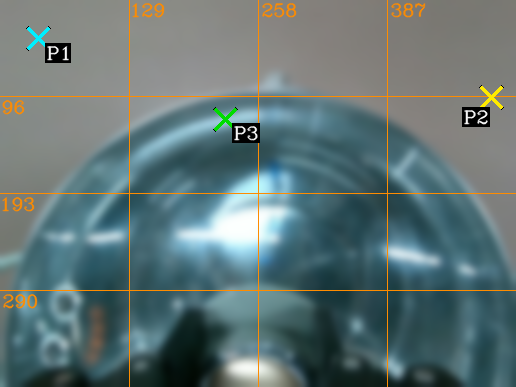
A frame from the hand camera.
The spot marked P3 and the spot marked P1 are 24.3 cm apart.
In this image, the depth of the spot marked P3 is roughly 18.4 cm.
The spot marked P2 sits 31.6 cm from the camera.
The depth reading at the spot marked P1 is 33.5 cm.
